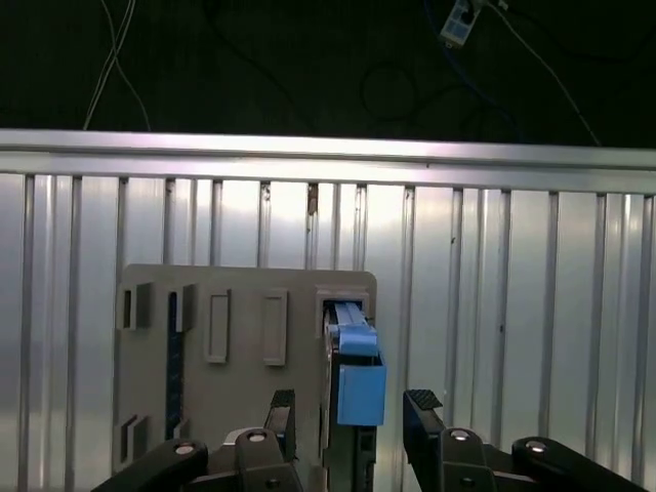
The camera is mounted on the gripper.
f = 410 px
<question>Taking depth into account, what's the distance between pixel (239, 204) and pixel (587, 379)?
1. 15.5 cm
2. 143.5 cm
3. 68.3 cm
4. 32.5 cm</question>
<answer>4</answer>
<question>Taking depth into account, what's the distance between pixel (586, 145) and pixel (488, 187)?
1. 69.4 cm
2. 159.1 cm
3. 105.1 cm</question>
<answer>3</answer>
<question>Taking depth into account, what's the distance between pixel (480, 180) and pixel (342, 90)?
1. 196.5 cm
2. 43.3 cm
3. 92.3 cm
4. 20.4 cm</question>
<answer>3</answer>
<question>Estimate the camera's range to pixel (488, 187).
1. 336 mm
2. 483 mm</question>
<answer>1</answer>
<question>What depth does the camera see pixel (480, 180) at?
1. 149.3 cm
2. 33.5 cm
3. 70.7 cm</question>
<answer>2</answer>
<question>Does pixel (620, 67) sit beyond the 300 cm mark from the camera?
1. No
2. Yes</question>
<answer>1</answer>
